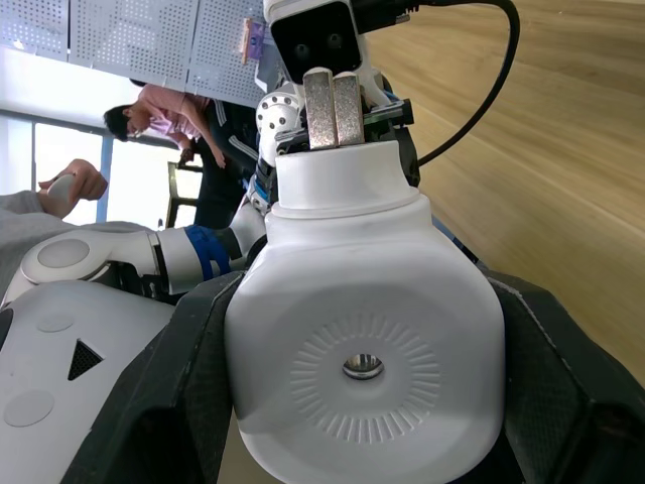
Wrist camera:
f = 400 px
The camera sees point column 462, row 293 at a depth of 0.07 metres.
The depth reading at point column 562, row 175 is 0.36 metres.
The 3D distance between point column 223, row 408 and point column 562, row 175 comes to 0.39 metres.
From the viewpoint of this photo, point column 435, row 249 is 0.07 metres away.
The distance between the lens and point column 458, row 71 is 0.49 metres.
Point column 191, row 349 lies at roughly 0.06 metres from the camera.
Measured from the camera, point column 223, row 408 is 0.08 metres away.
